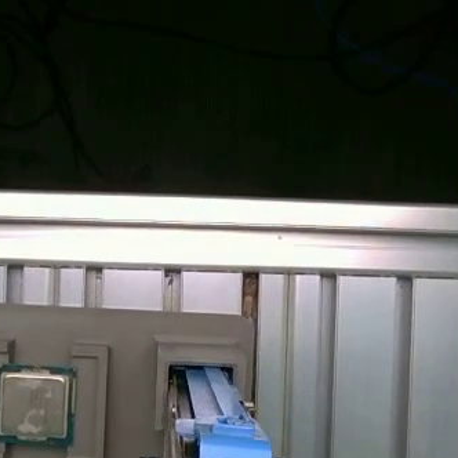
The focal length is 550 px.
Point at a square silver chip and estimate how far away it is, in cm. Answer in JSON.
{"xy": [35, 395], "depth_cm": 25.6}
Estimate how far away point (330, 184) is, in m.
1.12
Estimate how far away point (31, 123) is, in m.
1.10
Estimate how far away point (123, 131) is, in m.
1.10
